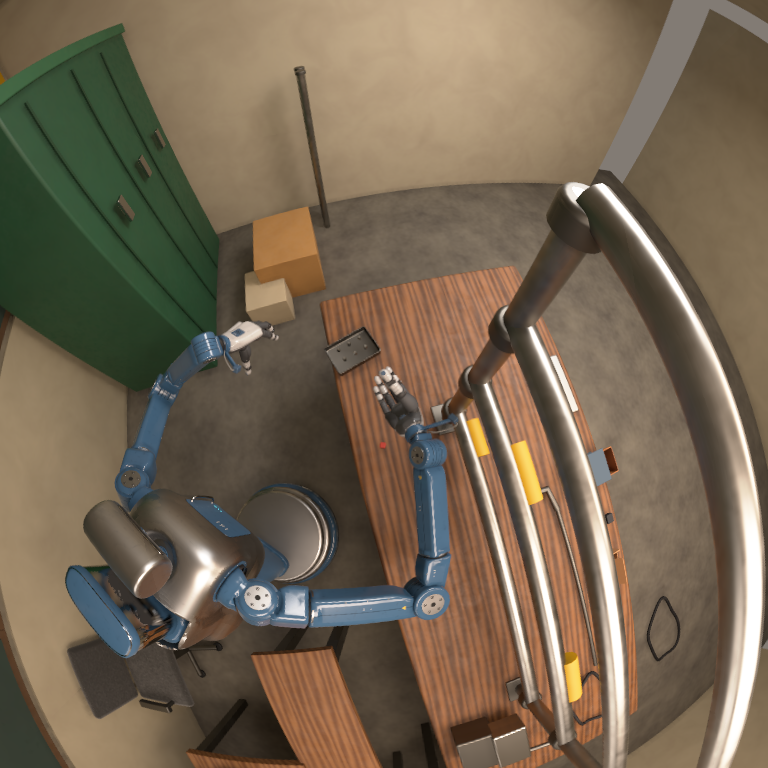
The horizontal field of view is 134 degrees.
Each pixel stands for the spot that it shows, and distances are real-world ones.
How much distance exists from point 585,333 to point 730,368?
90.86 inches

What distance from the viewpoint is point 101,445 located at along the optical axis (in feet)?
5.601

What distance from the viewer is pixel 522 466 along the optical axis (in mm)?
747

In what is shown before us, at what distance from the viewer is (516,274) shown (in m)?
1.536

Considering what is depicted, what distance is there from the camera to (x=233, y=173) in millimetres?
2180

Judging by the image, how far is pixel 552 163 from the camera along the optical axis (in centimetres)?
274.1

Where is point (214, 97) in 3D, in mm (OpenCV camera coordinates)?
(-1215, -2053, 1484)

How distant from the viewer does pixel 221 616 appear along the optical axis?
701 millimetres

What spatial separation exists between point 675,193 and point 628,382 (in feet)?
9.392

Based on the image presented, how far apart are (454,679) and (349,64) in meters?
3.570

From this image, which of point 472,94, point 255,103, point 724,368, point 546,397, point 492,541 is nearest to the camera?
point 546,397

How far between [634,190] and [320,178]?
4223 millimetres

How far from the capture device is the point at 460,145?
245.7 cm

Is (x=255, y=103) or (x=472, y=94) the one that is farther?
(x=472, y=94)

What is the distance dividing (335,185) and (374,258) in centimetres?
90.2

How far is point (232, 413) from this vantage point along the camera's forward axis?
211.5 cm

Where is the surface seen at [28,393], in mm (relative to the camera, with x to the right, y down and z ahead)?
(-2064, 55, 1094)

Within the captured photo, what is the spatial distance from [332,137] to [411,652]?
3327 mm

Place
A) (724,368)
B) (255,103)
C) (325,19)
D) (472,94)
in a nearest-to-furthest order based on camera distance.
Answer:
(325,19)
(255,103)
(472,94)
(724,368)

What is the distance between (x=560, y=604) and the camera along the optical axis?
39.47 inches

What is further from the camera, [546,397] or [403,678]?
[403,678]

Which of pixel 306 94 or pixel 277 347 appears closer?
pixel 306 94

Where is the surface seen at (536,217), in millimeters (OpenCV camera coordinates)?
(1548, -1691, 2790)
